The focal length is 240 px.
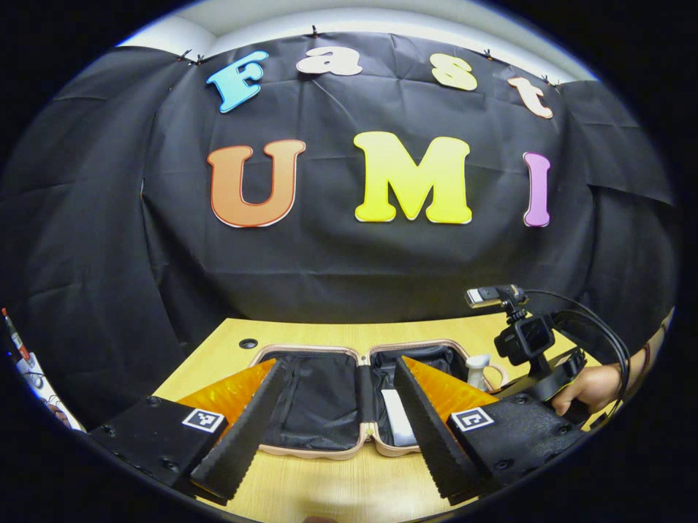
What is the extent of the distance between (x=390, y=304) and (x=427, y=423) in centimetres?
59.0

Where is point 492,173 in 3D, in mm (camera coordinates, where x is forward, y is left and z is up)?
(553, -434, 301)

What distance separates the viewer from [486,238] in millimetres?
593

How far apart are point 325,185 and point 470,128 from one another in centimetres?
49.9

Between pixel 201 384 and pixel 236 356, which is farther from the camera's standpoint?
pixel 236 356

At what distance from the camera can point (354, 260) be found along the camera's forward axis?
0.620m

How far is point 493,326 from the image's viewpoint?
58.6 centimetres

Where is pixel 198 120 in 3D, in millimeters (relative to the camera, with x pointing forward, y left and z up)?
(512, 502, 545)

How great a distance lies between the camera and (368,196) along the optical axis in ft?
1.894

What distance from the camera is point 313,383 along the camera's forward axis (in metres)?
0.377

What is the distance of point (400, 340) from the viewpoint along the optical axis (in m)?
0.576

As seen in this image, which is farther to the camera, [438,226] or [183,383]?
[438,226]

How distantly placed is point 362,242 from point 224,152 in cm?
52.0

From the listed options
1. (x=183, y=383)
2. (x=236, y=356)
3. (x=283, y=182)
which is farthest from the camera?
(x=283, y=182)

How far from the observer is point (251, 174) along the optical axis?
568 millimetres

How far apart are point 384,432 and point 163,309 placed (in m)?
0.704

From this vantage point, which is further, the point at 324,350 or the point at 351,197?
the point at 351,197

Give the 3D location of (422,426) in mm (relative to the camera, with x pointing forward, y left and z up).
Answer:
(77, -34, -86)

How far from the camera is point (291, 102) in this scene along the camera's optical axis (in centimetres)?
52.5

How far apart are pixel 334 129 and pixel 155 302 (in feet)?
2.565

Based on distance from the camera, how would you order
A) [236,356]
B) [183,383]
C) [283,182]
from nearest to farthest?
[183,383] < [236,356] < [283,182]

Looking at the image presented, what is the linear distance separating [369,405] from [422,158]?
2.130ft

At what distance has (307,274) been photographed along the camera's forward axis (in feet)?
2.065
